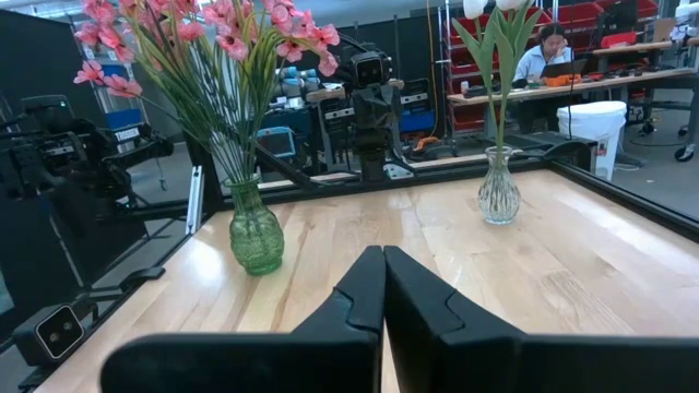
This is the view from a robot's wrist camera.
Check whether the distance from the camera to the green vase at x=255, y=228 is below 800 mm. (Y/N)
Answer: Y
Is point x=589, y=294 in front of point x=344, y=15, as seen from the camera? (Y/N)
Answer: Y
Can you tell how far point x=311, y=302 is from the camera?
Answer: 411 mm
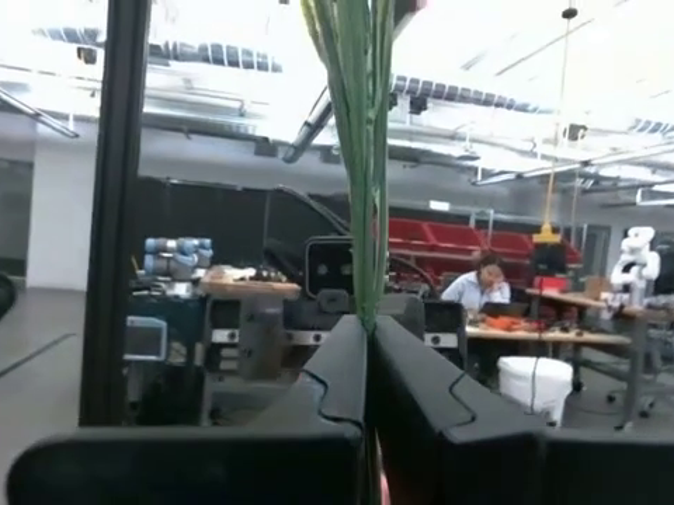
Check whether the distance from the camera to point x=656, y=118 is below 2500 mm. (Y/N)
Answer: N
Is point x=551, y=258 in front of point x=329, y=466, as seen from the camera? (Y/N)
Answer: N
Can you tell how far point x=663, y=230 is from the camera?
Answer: 4921 mm
